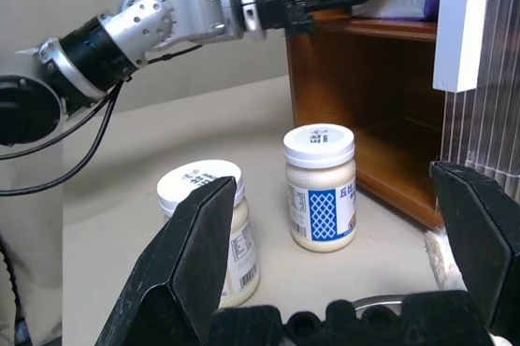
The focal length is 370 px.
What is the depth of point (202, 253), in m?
0.080
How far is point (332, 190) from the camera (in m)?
0.269
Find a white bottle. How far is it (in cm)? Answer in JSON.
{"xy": [320, 150], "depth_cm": 26.3}
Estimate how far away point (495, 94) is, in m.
0.218
